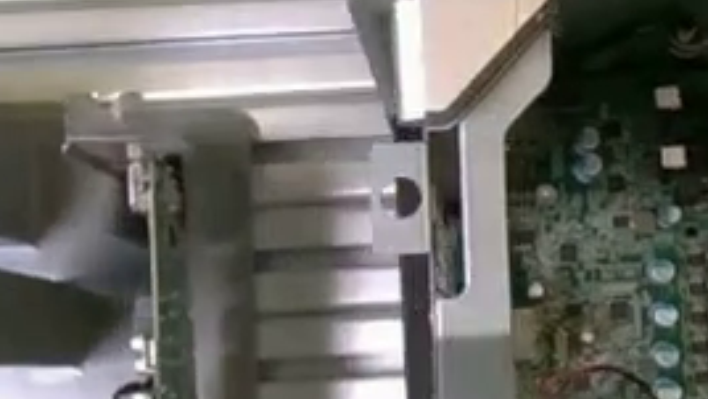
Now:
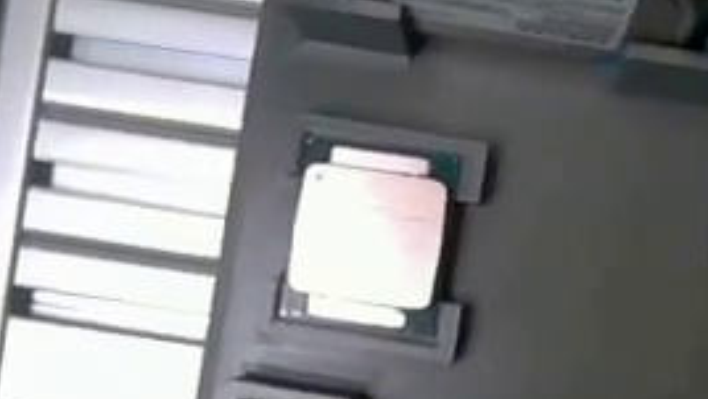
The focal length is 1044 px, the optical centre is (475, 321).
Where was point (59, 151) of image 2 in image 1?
out of view
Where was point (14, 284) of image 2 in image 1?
out of view
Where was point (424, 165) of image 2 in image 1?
out of view
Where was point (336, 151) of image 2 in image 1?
out of view
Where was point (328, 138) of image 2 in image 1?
out of view
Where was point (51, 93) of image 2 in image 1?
out of view
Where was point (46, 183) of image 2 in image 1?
out of view
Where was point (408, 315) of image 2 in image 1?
out of view
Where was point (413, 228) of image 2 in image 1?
out of view
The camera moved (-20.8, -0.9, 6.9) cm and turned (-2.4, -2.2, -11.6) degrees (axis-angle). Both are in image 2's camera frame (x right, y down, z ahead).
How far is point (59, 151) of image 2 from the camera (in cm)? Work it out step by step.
In image 1: out of view, so can't triangulate
Depth ≈ 32.2 cm
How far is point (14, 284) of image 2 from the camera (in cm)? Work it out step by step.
In image 1: out of view, so can't triangulate
Depth ≈ 32.3 cm
